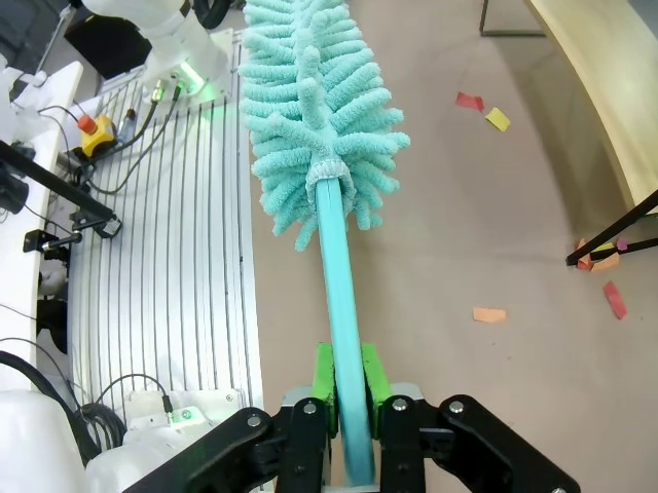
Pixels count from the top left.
In this image, the depth of the spot at pixel column 124, row 343 is roughly 57.5cm.
The range from the camera to the spot at pixel column 280, row 369 is 44.5cm.
Between the spot at pixel column 189, row 378 and the spot at pixel column 549, row 137, the one closer to the camera is the spot at pixel column 549, row 137.
In this image, the depth of the spot at pixel column 189, row 289 is roughly 55.8cm.
